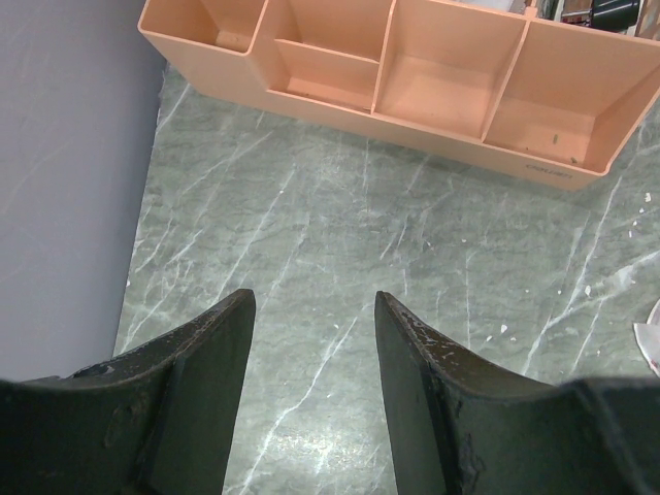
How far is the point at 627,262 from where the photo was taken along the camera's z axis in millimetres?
294

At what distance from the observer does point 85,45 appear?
0.297 m

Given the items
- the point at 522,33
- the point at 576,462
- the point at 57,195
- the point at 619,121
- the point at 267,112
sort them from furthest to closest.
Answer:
the point at 267,112 → the point at 57,195 → the point at 619,121 → the point at 522,33 → the point at 576,462

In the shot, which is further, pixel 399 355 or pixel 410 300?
pixel 410 300

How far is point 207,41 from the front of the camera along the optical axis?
34.1 centimetres

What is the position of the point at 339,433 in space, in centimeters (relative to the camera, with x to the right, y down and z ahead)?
(0.9, 14.0, 30.8)

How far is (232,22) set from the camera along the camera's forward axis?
338 mm

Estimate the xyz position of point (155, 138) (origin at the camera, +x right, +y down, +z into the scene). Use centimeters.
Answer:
(-15.3, -9.9, 35.5)

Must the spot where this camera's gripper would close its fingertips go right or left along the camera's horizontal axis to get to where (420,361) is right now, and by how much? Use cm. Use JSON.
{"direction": "right", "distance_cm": 1.7}

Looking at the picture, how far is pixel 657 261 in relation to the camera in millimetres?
291

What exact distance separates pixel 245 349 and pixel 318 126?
0.807ft

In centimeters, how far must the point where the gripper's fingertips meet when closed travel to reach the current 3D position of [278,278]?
18.3

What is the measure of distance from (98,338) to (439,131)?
330mm

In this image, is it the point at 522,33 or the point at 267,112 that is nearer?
the point at 522,33

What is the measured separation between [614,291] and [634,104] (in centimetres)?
13.0

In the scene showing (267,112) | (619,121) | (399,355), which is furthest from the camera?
(267,112)

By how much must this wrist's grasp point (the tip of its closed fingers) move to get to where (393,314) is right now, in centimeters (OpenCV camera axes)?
(1.7, -0.1, -3.4)

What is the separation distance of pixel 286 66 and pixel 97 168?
0.569 feet

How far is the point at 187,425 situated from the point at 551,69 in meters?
0.302

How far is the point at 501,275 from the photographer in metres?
0.304

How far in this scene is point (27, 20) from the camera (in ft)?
0.829

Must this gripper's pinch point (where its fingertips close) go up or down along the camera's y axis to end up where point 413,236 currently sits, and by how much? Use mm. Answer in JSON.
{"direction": "up", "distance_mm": 29}

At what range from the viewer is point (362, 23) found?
11.18 inches

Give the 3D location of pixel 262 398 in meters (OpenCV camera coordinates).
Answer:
(-0.052, 0.117, 0.319)

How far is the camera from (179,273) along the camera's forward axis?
0.339 m

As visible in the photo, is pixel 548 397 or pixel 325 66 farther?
pixel 325 66

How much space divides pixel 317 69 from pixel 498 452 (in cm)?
30.6
